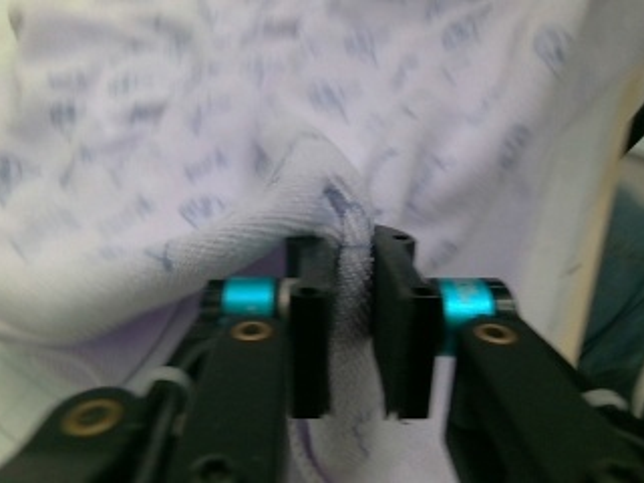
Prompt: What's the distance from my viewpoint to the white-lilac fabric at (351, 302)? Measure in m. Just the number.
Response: 0.104

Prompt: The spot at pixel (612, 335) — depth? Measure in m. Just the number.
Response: 0.306

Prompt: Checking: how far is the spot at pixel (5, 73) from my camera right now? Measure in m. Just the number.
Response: 0.304

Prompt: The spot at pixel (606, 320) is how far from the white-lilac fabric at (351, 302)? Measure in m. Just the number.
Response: 0.292

